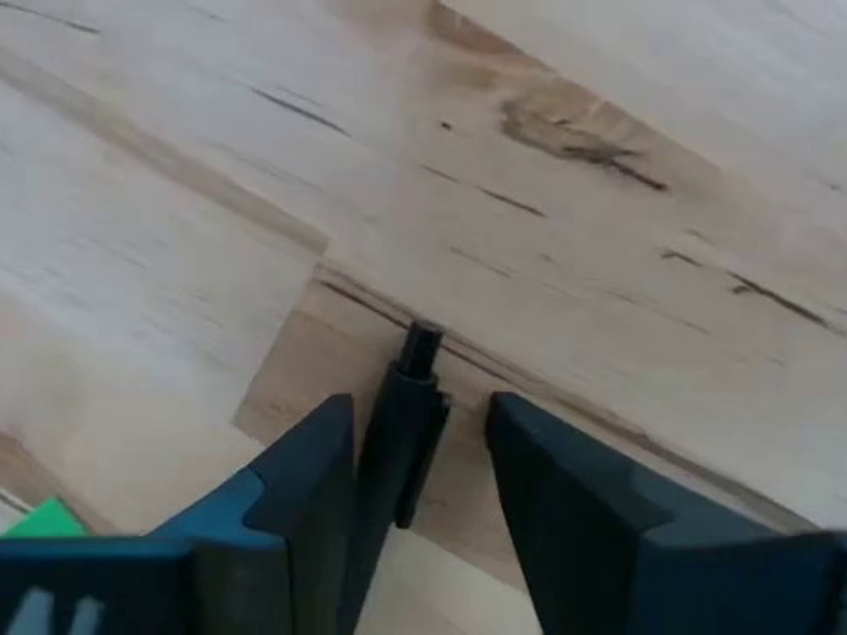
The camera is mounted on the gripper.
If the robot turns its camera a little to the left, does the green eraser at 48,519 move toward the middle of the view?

yes

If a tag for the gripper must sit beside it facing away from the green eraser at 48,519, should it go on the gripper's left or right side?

right

